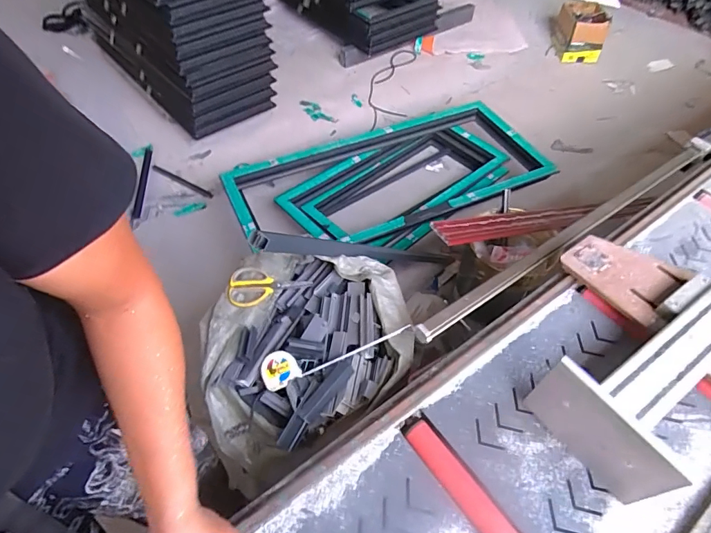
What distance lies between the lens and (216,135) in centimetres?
222.3

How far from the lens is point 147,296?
0.376 metres

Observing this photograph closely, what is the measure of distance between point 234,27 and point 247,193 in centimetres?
86.8

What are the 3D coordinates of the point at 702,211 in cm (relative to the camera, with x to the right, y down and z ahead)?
(78.4, -12.4, 95.4)

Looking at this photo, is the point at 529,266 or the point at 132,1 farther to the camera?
the point at 132,1

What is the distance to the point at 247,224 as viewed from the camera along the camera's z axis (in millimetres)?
1615

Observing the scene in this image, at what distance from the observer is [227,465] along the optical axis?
0.765m

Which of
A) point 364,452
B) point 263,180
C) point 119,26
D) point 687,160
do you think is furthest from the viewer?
point 119,26

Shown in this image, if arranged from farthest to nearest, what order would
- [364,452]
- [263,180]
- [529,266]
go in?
[263,180], [529,266], [364,452]

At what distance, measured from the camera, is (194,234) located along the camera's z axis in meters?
1.964

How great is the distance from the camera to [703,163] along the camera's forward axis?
3.668 feet

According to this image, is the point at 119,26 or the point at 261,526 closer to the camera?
the point at 261,526

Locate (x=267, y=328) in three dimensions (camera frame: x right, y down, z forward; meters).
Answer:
(-0.179, 0.127, 0.851)

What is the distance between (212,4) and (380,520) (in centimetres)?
219.7

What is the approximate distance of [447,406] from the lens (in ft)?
2.200

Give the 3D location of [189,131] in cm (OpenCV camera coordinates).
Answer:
(-83.4, -67.9, 214.6)

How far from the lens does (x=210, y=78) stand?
210.9 cm

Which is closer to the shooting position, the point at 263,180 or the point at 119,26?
the point at 263,180

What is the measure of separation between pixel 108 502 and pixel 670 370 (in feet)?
2.520

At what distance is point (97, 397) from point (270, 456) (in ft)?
1.318

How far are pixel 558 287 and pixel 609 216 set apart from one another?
28.0cm

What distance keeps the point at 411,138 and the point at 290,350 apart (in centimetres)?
158.2

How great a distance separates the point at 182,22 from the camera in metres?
1.926
